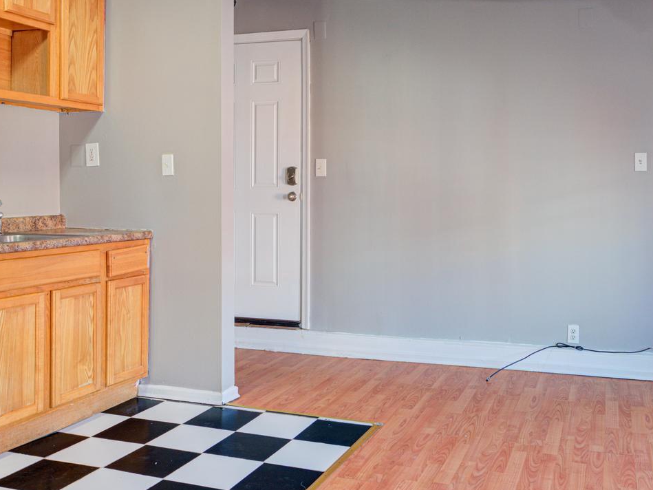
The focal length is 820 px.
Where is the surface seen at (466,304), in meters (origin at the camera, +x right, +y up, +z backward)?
(0.83, -0.35, -5.04)

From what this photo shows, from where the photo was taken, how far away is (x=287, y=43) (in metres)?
5.16

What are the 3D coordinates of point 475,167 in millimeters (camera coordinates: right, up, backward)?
(892, 473, -4995)

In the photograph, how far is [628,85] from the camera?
190 inches

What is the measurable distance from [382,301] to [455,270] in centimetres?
48

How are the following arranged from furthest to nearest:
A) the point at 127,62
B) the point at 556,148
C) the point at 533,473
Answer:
the point at 556,148 → the point at 127,62 → the point at 533,473

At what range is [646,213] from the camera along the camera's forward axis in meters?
4.81

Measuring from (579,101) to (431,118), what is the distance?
2.81 feet

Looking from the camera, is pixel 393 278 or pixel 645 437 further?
pixel 393 278

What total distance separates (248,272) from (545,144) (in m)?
2.00

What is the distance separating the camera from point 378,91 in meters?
5.09

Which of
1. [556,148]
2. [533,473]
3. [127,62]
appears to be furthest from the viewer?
[556,148]

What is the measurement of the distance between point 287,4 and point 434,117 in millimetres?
1186

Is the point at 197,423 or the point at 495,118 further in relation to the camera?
the point at 495,118

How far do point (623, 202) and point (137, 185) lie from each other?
2765 millimetres

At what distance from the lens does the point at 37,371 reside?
3.20 meters

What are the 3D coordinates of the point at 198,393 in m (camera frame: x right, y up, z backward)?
(-0.61, -0.70, -3.94)

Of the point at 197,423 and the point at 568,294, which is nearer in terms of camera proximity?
the point at 197,423

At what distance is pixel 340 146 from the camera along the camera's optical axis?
5150 millimetres

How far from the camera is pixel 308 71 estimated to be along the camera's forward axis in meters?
5.13

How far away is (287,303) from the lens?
528 cm

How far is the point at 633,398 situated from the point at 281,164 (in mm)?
2409

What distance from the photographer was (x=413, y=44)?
502cm
